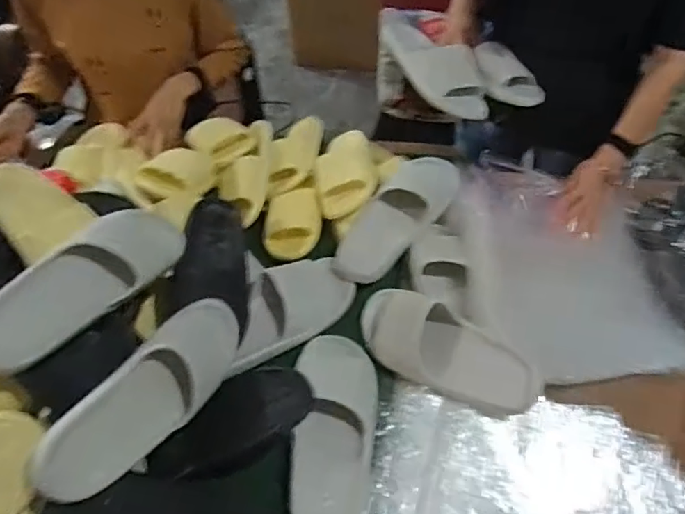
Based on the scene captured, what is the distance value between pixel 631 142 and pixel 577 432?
48.5cm

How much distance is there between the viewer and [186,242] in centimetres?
78.7

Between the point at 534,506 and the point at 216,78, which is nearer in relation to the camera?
the point at 534,506

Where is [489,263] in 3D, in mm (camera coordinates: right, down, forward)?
(219, 10, 768)

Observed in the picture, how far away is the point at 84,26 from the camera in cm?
104.5

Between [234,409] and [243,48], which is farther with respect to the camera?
[243,48]

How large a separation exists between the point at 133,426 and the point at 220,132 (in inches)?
21.31

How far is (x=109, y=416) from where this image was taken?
612 mm

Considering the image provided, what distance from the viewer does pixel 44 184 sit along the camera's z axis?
2.358 ft

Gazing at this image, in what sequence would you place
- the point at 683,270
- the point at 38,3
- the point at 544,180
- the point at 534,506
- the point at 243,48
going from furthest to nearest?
1. the point at 243,48
2. the point at 38,3
3. the point at 544,180
4. the point at 683,270
5. the point at 534,506

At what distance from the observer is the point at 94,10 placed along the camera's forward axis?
1.03 m

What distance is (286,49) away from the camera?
2.22 meters

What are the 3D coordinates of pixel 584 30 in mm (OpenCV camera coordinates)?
(467, -436, 955)

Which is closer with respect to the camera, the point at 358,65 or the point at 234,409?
the point at 234,409

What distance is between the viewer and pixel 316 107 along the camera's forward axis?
91.76 inches

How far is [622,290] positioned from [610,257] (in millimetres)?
62

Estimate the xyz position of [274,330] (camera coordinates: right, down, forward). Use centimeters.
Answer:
(-9.9, 10.7, 81.8)

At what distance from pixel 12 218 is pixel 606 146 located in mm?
888

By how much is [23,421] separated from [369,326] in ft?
1.41

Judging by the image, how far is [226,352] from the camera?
28.22 inches

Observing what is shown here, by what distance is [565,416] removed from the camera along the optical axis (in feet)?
2.25

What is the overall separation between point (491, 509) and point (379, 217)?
1.436 feet

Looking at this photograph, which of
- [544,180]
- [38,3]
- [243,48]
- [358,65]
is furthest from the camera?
[358,65]
